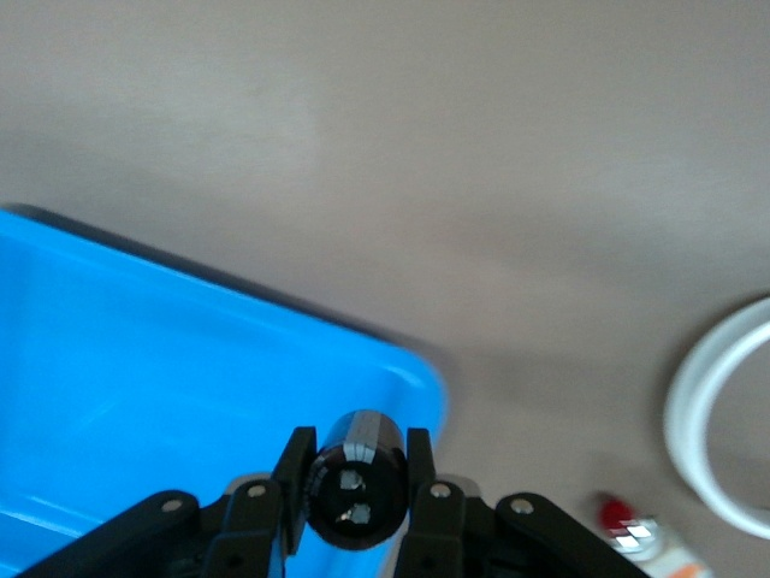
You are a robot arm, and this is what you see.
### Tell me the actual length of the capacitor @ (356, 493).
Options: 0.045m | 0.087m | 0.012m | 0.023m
0.045m

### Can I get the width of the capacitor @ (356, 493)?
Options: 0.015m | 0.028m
0.028m

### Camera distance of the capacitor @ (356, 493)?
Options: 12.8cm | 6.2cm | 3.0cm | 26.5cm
12.8cm

